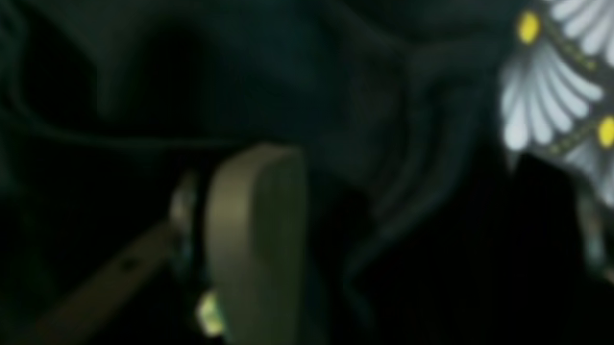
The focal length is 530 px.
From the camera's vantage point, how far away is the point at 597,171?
0.099m

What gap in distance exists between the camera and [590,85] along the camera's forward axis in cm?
9.9

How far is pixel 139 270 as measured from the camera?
0.081m

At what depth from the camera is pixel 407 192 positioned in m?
0.102

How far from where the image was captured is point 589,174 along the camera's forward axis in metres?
0.100

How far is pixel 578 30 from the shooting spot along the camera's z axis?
100mm

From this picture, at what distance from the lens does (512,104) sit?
4.00 inches

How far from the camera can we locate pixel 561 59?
101mm
